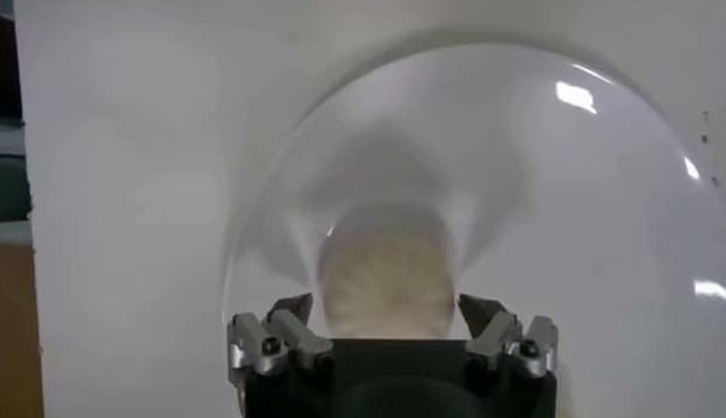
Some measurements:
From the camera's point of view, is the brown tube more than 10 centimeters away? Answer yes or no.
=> not in the image
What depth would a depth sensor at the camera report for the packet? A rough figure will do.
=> not in this picture
Depth estimate for the baozi, please. A rough figure will do.
=> 24 centimeters
